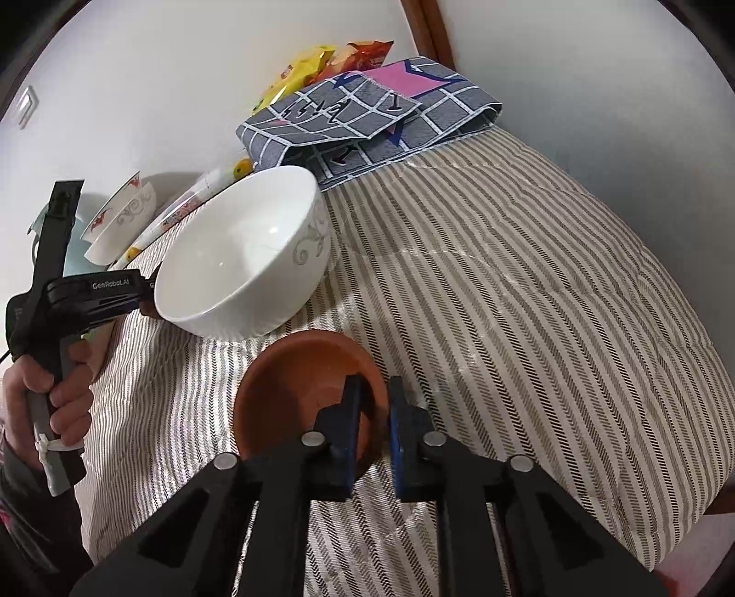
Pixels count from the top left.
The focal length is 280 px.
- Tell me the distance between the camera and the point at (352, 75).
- 250 millimeters
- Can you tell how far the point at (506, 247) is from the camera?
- 158 millimeters
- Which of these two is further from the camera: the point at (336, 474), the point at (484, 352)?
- The point at (484, 352)
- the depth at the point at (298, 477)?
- 61 millimeters
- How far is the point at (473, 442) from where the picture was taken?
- 108 millimeters
